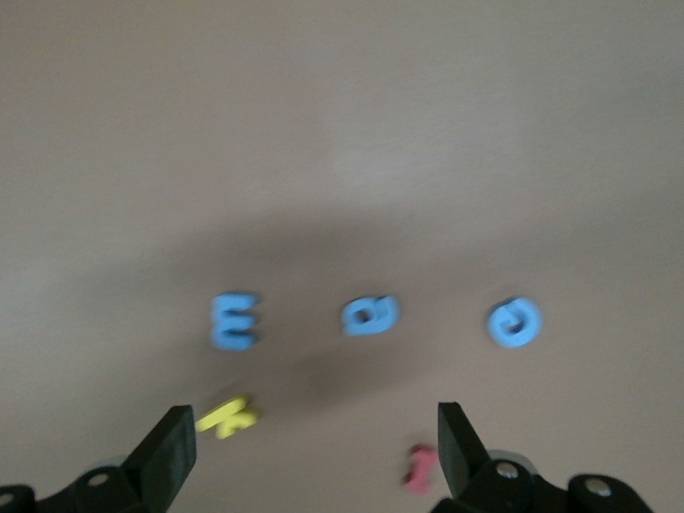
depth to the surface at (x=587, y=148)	268 mm.
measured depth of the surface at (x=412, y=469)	296 mm.
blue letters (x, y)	(x=369, y=316)
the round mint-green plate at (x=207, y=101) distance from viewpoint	Round mint-green plate not visible.
